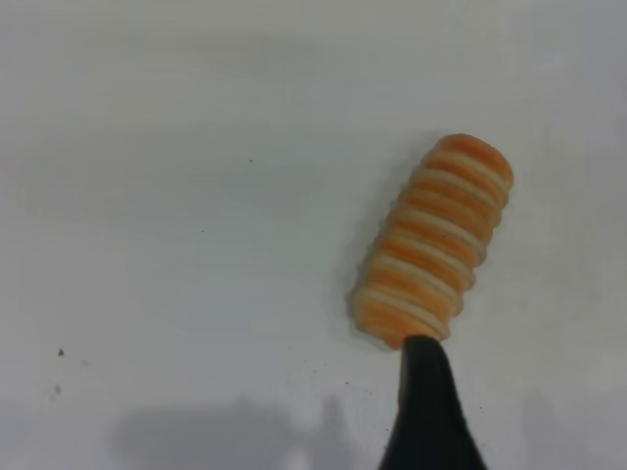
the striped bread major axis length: 0.117 metres
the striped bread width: 0.054 metres
